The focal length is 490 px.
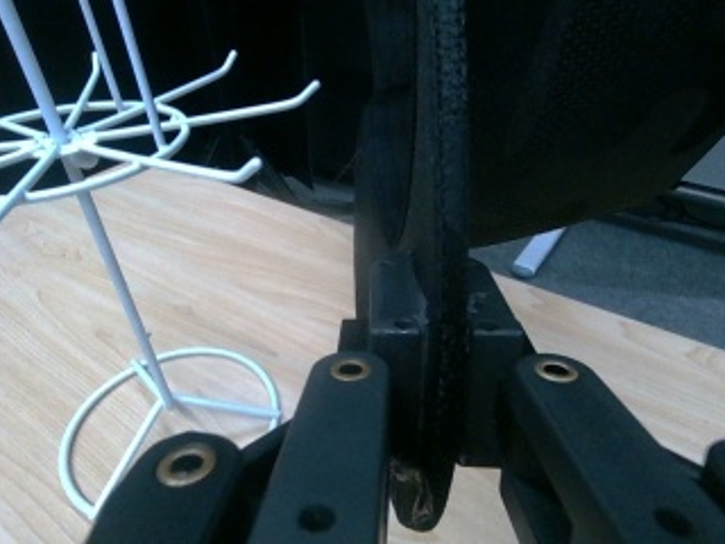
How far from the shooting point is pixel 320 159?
1.708m

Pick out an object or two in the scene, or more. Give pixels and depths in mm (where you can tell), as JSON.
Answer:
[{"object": "cap", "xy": [601, 116]}, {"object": "rack", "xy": [41, 141], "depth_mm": 198}]

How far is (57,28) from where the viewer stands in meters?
1.022

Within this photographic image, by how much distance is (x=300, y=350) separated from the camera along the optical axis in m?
0.388

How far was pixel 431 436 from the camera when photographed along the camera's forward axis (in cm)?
8.1

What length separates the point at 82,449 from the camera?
318 millimetres

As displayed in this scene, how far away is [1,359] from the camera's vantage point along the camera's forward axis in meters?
0.383

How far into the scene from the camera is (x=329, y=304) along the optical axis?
0.431 metres

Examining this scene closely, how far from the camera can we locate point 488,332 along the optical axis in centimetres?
7.8

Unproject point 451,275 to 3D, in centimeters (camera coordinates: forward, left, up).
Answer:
(7.5, -1.4, -0.1)

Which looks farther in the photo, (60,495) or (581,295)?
(581,295)

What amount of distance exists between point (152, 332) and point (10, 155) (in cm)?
24.1

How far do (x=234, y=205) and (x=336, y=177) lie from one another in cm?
118.1

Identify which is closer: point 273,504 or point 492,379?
point 273,504

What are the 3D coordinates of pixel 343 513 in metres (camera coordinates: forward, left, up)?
(0.049, 0.002, -0.024)

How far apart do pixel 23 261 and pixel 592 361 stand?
52.6cm

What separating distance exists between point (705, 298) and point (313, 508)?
5.275 feet

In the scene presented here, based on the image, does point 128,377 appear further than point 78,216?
No
